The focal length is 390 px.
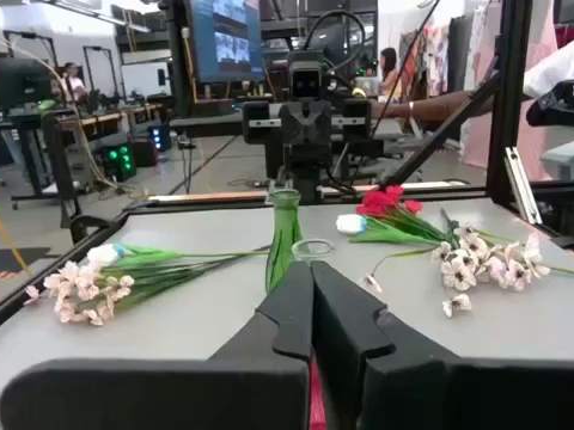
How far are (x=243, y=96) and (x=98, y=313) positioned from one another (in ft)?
4.820

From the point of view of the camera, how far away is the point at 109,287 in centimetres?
45.3

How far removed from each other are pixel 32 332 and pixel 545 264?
628 mm

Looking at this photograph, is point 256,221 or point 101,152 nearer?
point 256,221

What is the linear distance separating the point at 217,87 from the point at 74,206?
2829 mm

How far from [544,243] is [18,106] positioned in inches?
191.17

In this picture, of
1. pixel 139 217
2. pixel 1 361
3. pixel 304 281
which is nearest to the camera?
pixel 304 281

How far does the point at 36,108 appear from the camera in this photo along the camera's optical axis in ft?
13.419

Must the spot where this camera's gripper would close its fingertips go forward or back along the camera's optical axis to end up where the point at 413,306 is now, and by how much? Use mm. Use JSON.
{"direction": "forward", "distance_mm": 328}

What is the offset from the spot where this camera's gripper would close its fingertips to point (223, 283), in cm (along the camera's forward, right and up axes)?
(40.2, -9.1, -7.1)

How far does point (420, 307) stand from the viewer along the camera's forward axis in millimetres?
437

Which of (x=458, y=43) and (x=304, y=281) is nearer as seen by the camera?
(x=304, y=281)

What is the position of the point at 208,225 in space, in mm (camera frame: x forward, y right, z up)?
(719, -146, -19)

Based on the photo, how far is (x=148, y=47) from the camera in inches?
211.34

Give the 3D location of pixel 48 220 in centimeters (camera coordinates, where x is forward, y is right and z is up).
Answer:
(376.6, -238.4, -5.5)

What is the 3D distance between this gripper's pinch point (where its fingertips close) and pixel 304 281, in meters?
0.019

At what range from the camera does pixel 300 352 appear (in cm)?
6.0

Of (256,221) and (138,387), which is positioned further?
(256,221)

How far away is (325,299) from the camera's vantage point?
83 millimetres

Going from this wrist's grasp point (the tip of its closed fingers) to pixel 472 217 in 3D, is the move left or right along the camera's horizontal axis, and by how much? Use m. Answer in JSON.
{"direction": "right", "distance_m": 0.314}

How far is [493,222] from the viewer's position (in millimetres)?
654

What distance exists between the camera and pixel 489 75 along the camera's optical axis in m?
0.708

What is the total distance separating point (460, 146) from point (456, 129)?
4.976m

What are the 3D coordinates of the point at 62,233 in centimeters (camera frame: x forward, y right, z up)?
(342.2, -203.2, -16.9)

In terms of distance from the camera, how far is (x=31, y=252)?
304.5 cm

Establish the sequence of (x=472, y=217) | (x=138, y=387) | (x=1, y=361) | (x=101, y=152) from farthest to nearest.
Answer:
(x=101, y=152)
(x=472, y=217)
(x=1, y=361)
(x=138, y=387)

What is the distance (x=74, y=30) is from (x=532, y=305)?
20.102 feet
